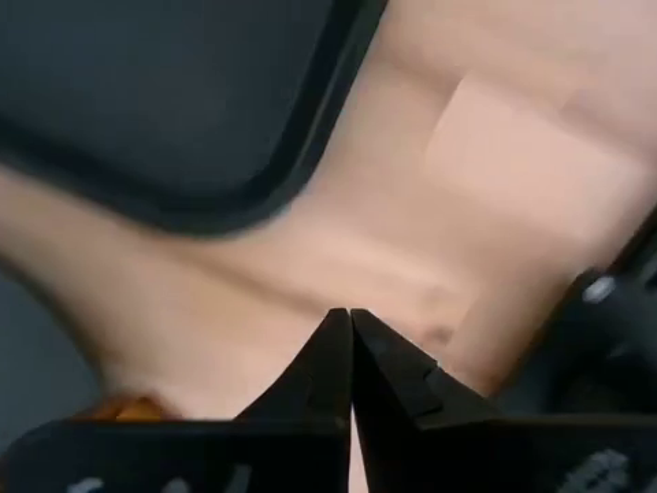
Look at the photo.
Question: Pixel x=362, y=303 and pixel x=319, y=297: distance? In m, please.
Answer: 0.025 m.

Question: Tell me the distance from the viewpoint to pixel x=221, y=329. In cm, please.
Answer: 26.7 cm.

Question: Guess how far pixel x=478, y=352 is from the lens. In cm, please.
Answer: 26.2 cm.

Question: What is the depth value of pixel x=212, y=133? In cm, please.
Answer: 22.6 cm.

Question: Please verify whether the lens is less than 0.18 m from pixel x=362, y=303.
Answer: No.

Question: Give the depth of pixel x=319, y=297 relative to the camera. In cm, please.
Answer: 25.6 cm.

